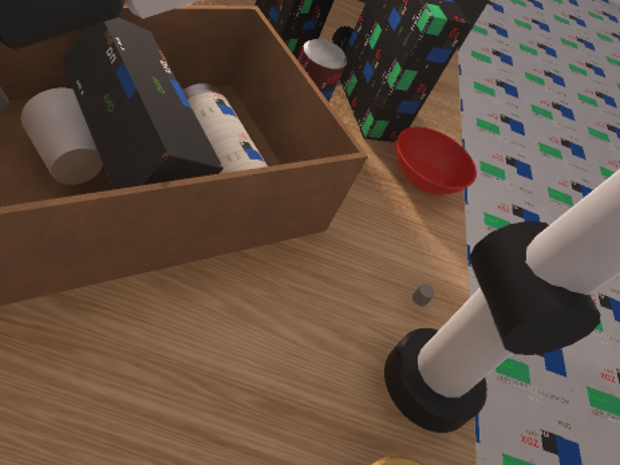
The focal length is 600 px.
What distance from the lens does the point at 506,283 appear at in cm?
45.1

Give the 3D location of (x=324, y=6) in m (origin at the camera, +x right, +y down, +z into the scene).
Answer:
(0.019, -0.298, 0.775)

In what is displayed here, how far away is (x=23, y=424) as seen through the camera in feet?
1.473

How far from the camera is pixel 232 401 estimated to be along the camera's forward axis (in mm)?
518

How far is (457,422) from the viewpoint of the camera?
55.1 centimetres

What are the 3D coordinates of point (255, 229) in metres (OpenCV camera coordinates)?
(-0.056, -0.003, 0.604)

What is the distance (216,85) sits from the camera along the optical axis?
775 mm

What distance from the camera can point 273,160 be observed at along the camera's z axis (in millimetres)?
725

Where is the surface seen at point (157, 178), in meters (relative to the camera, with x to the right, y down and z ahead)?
(-0.132, -0.046, 0.510)

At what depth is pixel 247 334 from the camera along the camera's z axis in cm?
56.4

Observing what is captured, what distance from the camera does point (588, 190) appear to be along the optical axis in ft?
7.195

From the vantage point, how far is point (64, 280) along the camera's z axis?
0.514 meters

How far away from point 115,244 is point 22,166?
16.6cm
